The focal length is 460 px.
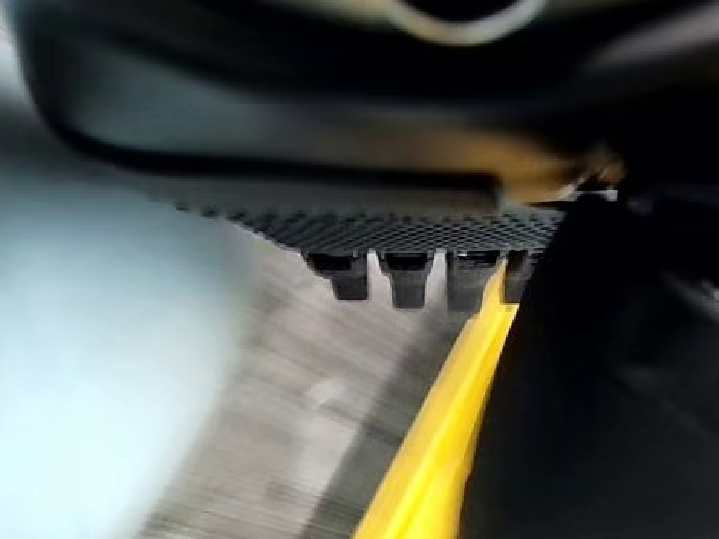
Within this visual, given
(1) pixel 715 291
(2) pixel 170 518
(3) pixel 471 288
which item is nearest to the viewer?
(1) pixel 715 291

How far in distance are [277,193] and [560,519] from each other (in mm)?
65

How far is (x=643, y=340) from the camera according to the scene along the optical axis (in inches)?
2.15

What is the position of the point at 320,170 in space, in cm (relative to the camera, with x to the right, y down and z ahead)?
(-0.5, -1.3, 6.6)

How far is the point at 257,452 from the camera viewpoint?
53.6 cm

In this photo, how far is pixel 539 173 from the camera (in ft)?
0.199

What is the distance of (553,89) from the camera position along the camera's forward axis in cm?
4.9

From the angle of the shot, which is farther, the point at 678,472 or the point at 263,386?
the point at 263,386

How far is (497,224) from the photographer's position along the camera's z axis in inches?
3.72

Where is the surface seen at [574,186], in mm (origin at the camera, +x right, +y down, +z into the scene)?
(30, -12, 62)

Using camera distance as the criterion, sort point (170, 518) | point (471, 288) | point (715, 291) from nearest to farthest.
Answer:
1. point (715, 291)
2. point (471, 288)
3. point (170, 518)

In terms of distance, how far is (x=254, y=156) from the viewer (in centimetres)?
6.5

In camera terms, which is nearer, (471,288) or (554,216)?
(554,216)

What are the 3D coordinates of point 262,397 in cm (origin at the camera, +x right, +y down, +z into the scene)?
(-10.5, 14.2, 52.9)

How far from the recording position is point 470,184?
65 mm

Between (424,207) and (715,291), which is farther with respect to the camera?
(424,207)

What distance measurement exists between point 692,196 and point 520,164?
0.023 m

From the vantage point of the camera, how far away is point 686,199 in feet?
0.187

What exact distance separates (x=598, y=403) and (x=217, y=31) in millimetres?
63

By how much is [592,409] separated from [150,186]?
0.230ft

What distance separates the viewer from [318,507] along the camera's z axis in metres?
0.563

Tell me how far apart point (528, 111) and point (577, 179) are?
1.5 cm
